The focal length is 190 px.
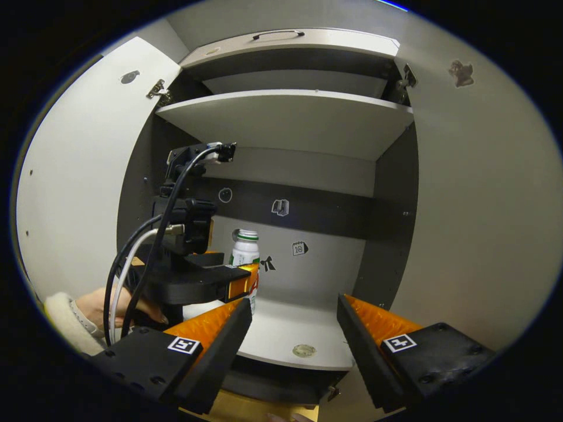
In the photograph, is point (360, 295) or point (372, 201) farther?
point (372, 201)

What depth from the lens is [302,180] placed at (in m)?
0.45

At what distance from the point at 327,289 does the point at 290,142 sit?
0.42 metres

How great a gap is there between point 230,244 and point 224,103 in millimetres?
380

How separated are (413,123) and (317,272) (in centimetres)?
41.2

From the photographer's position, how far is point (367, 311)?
0.338 ft

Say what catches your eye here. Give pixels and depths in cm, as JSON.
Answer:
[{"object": "bottle", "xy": [245, 249], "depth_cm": 30.3}]

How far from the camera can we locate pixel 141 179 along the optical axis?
306 mm

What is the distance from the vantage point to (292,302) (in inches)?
16.30

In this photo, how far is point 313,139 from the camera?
0.38m

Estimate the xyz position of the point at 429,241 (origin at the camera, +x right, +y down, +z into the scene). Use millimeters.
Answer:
(145, 33, 139)

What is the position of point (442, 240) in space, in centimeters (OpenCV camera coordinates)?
(14.0, 2.8, 11.7)

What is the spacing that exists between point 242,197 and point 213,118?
0.781 feet

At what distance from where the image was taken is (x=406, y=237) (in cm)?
20.4

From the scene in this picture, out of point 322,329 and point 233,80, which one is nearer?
point 322,329

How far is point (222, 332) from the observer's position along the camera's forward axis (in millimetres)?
87

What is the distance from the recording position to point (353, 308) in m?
0.11
